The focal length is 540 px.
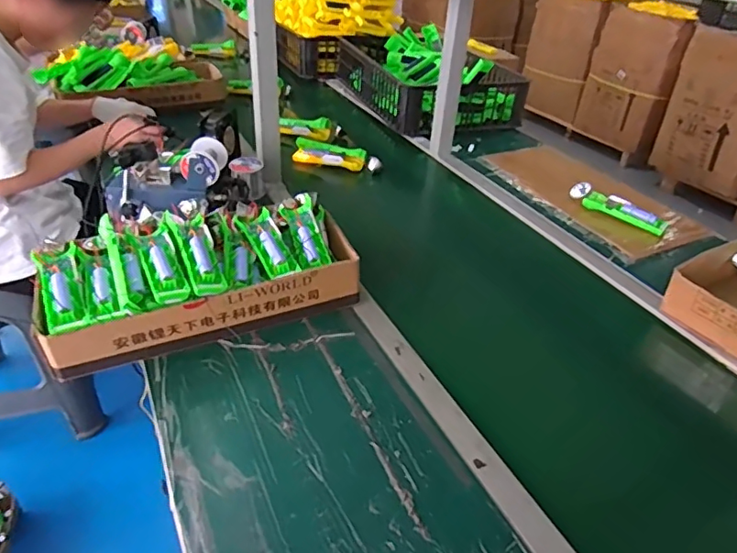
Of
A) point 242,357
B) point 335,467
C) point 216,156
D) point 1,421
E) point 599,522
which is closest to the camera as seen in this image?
point 335,467

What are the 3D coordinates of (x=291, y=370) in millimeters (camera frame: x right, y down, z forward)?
(-101, 124, 721)

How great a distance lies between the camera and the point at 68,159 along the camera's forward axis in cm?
111.4

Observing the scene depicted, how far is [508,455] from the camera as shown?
150.1 cm

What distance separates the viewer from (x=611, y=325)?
55.03 inches

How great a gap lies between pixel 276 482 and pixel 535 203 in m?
0.826

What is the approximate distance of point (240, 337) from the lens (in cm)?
76.5

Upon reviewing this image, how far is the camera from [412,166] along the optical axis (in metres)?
1.525

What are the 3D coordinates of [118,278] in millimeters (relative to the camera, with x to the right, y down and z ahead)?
(-317, 2, 692)

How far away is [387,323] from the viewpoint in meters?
0.797

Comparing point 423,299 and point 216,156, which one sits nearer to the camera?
point 216,156

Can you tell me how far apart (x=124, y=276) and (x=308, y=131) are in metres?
0.788

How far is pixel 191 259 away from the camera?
72.2 centimetres

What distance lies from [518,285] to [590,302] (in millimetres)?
219

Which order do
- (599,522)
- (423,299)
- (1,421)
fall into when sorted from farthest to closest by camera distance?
(423,299) > (1,421) > (599,522)

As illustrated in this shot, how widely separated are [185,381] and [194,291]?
11.6 centimetres

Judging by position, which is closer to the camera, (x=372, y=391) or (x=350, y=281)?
(x=372, y=391)

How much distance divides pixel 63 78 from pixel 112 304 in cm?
106.4

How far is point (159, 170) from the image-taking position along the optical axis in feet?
3.322

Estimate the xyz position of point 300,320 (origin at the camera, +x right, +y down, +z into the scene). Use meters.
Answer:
(-0.100, 0.065, 0.799)

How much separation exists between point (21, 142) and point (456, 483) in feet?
3.282

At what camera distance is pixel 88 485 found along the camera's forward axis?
1.400m

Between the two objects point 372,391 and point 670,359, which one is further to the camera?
point 670,359
